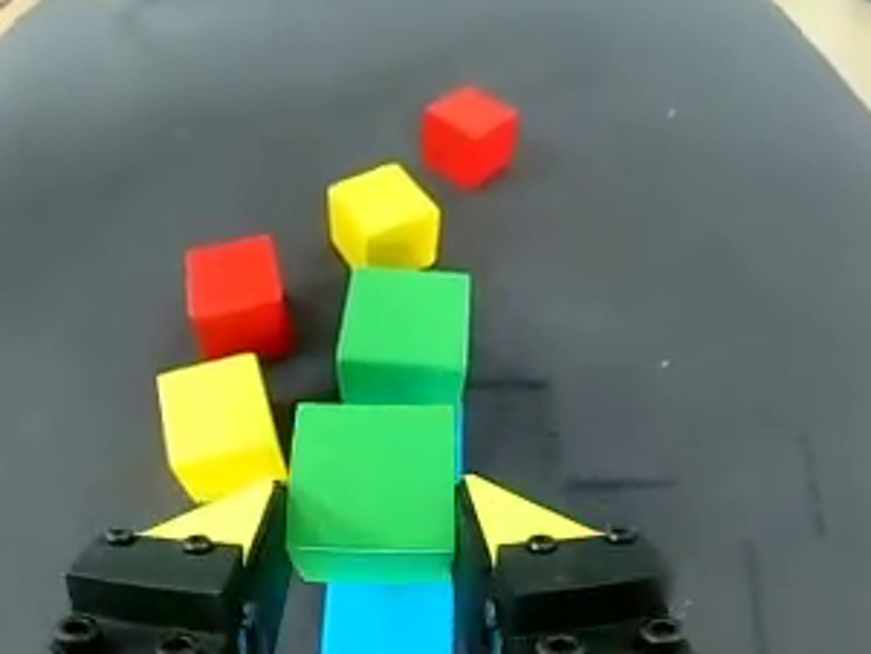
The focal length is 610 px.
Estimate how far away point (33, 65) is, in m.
0.362
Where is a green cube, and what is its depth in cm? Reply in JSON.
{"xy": [368, 464], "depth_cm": 10.6}
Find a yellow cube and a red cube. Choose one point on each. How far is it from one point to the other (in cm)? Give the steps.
Yellow cube: at (215, 406), depth ≈ 16.0 cm
Red cube: at (473, 131), depth ≈ 24.9 cm
Difference across the image ≈ 12.5 cm
Depth difference = 24.9 − 16.0 = 8.9 cm
Distance = √(difference across the image² + depth difference²) = √(12.5² + 8.9²) = 15.3 cm
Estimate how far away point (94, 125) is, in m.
0.304
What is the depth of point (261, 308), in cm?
18.8
